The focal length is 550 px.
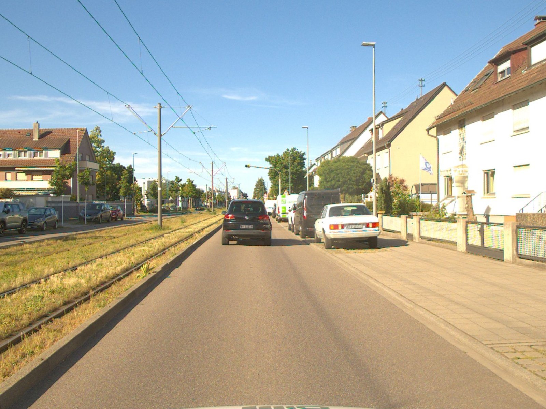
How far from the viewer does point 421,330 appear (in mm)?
6752

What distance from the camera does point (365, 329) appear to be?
6.81 metres

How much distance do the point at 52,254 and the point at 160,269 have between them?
246 inches

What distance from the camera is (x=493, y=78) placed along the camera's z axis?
30789mm

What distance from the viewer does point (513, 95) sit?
1002 inches

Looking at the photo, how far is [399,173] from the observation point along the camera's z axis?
46352mm

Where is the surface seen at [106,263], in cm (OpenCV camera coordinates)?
(-413, 139, 1355)

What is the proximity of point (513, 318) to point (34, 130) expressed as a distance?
78.6 metres

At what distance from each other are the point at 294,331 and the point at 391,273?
18.4 feet

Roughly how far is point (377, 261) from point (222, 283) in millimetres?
5053

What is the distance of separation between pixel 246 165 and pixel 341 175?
24.9 metres

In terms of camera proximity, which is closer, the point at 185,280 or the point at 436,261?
the point at 185,280

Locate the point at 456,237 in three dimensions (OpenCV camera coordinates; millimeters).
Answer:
(5580, 942, 16947)

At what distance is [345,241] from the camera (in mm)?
17799

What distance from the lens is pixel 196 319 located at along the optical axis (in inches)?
282

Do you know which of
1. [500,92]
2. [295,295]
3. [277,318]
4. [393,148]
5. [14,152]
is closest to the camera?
[277,318]

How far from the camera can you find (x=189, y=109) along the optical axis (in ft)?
107

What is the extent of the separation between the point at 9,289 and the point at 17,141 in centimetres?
7326

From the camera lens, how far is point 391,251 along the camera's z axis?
16.5 metres

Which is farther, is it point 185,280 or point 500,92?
point 500,92

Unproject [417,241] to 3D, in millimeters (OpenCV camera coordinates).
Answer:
(5244, 1279, 20183)

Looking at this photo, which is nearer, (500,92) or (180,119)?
(500,92)

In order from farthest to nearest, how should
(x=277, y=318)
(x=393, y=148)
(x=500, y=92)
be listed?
(x=393, y=148) → (x=500, y=92) → (x=277, y=318)
